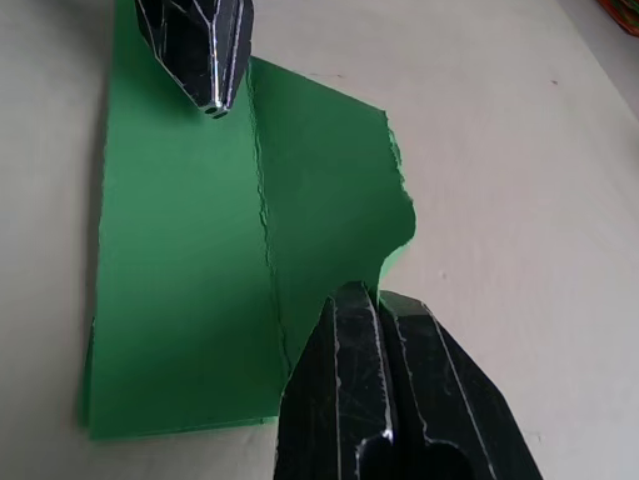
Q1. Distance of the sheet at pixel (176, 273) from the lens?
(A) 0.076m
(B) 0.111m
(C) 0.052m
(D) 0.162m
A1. B

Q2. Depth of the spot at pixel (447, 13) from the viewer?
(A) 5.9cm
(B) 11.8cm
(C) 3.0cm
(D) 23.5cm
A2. D

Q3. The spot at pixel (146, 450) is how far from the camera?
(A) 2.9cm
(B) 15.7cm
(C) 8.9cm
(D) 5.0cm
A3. C

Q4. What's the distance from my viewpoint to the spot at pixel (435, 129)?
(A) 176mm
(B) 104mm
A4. A

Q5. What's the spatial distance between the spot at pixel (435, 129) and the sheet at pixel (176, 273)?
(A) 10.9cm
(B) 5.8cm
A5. A

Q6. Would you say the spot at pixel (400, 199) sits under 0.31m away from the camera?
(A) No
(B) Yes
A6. B

